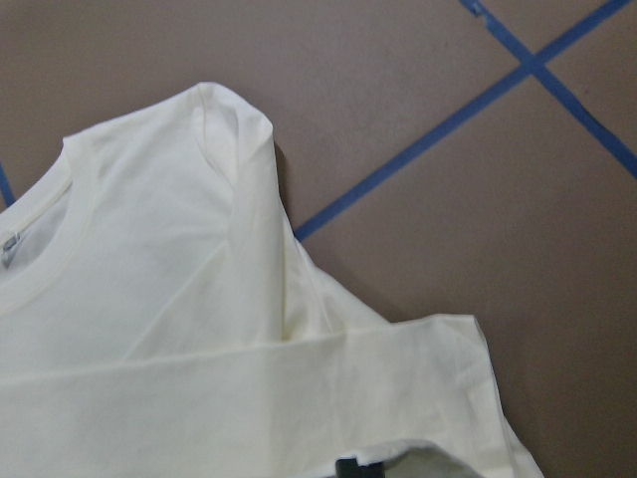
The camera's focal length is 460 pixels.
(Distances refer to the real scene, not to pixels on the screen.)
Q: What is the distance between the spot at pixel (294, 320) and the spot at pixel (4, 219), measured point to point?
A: 28.2 centimeters.
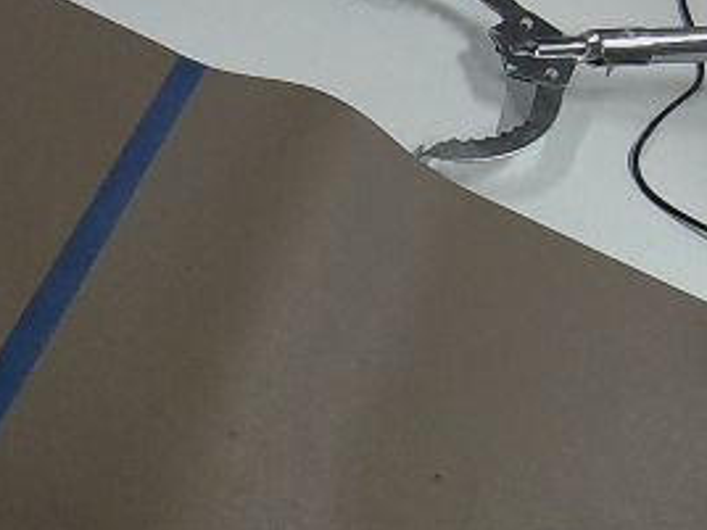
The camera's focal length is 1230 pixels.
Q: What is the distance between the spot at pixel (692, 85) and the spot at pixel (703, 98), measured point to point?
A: 1.1 centimeters.
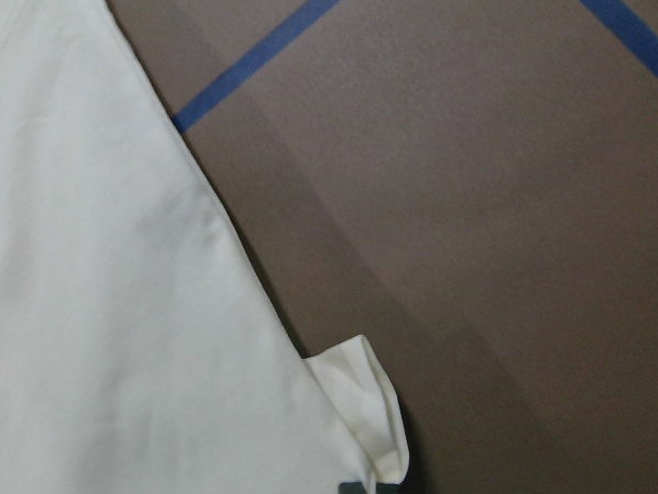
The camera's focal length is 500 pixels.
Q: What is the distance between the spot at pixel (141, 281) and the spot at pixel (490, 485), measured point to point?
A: 15.7 centimeters.
